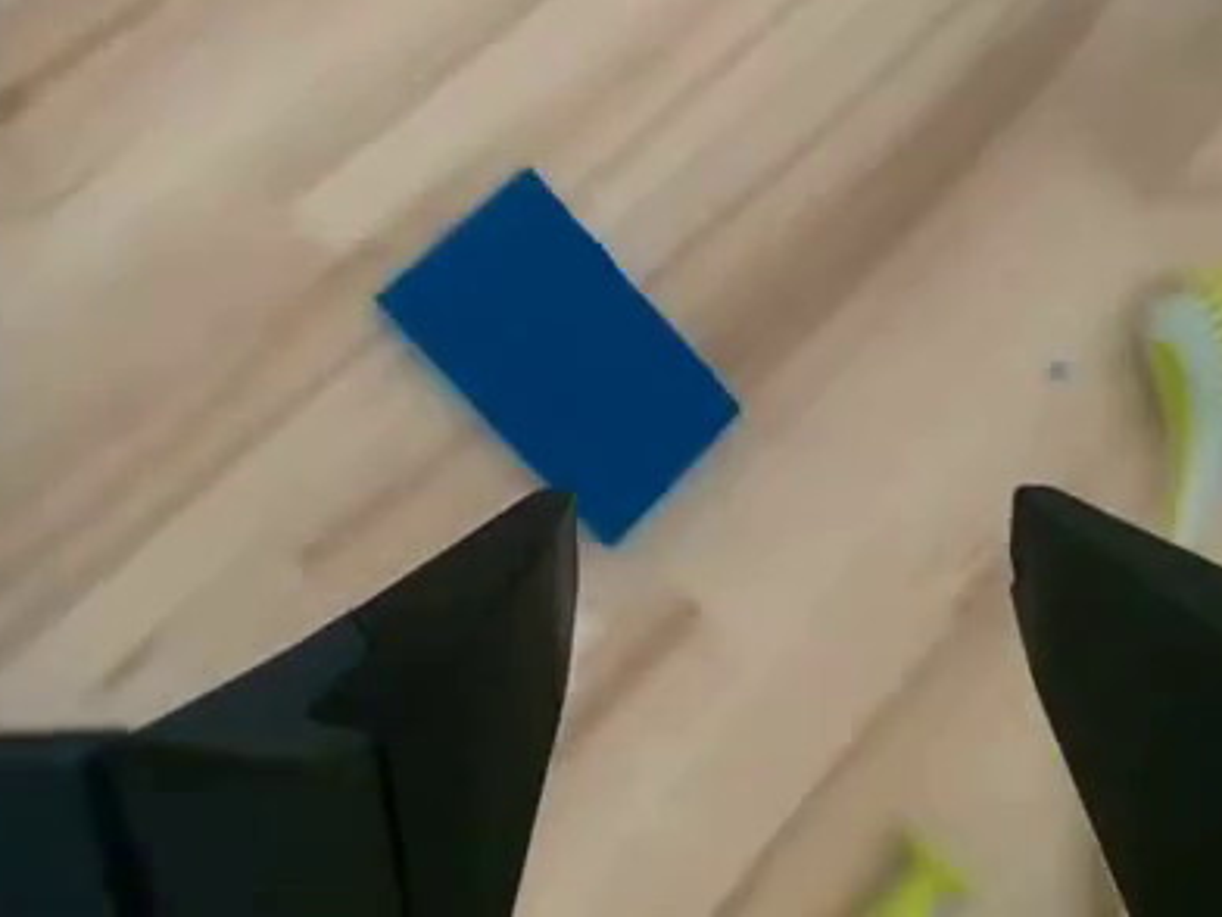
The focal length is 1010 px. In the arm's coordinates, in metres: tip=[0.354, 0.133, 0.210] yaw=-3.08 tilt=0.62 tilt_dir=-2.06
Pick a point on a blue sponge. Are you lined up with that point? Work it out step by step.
Blue sponge: pixel (519, 307)
Where the gripper would land if lowered straight down: (501, 542)
Gap right in the picture ≈ 0.000 m
Gap up in the picture ≈ 0.070 m
Picture right, in the arm's axes = (cos(yaw), sin(yaw)) = (cos(-3.08), sin(-3.08)) = (-0.998, -0.062)
Picture up, in the arm's axes = (-sin(yaw), cos(yaw)) = (0.062, -0.998)
Move = gap right × picture right + gap up × picture up = 0.000 × (-0.998, -0.062) + 0.070 × (0.062, -0.998) = (0.004, -0.070) m
Goal = tip + move = (0.354, 0.133) + (0.004, -0.070) = (0.358, 0.063) m
Length of the move = √(0.004² + (-0.070)²) = 0.070 m
Lined up (within 0.02 m)? 0.070 ≥ 0.02, so no
